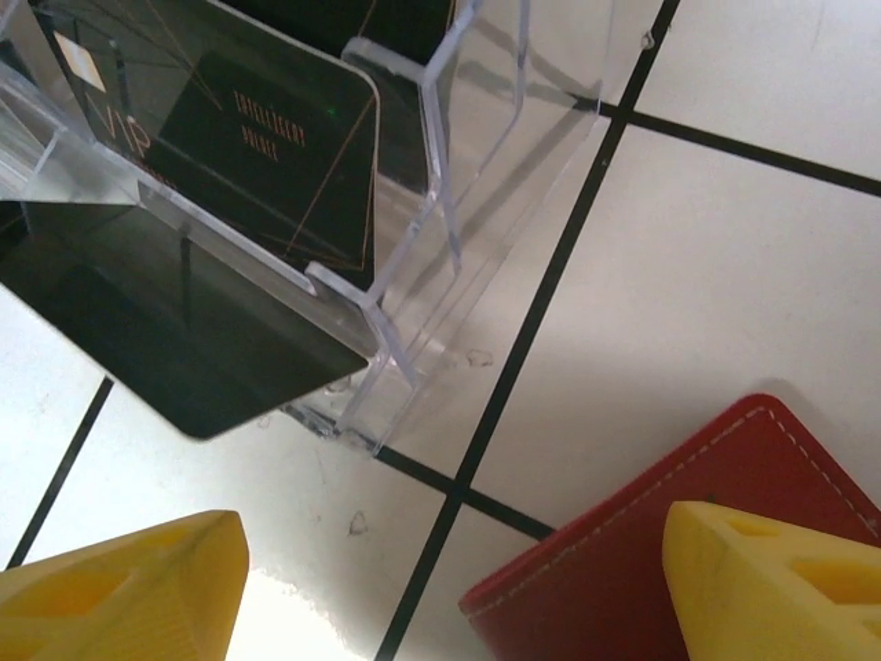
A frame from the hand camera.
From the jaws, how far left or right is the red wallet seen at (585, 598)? My estimate is 2.7 cm to the right.
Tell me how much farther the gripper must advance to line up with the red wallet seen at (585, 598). 0.7 cm in the pointing direction.
